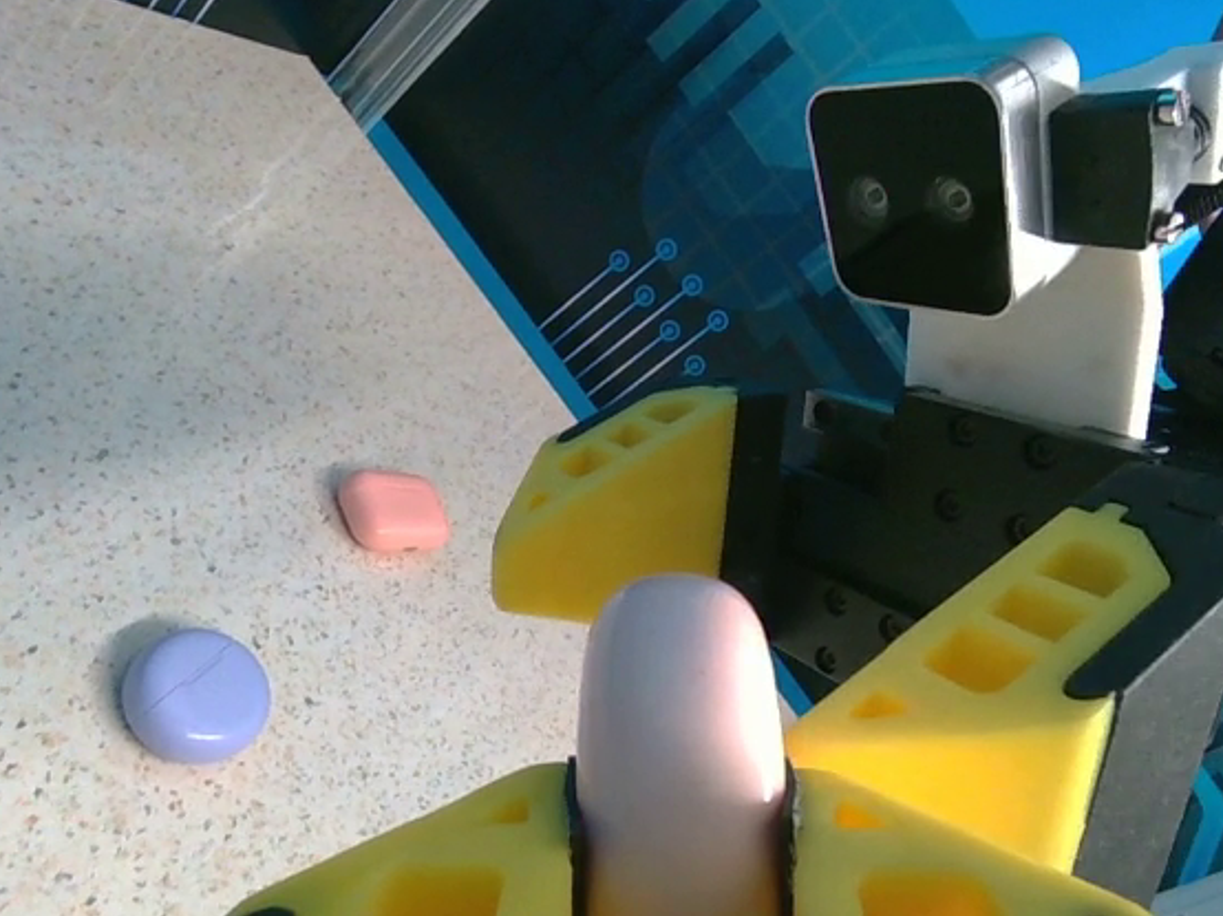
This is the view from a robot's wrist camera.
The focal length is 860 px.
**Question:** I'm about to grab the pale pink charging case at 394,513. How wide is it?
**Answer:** Approximately 0.055 m.

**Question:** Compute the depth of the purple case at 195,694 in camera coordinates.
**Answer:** The camera is 0.296 m from the purple case at 195,694.

